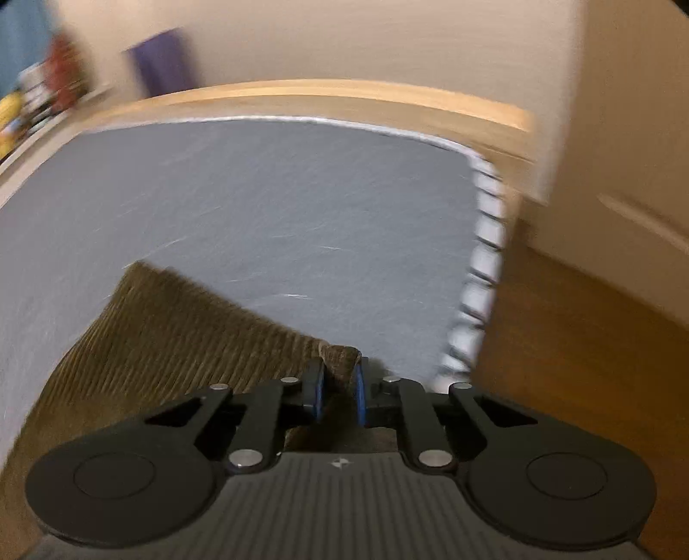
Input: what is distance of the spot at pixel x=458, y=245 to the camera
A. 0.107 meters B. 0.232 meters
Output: B
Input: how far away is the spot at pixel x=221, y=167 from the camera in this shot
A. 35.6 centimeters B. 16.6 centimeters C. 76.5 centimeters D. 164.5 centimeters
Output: A
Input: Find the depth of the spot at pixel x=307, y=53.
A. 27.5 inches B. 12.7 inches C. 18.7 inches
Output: A
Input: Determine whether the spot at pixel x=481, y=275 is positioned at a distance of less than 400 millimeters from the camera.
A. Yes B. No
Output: A
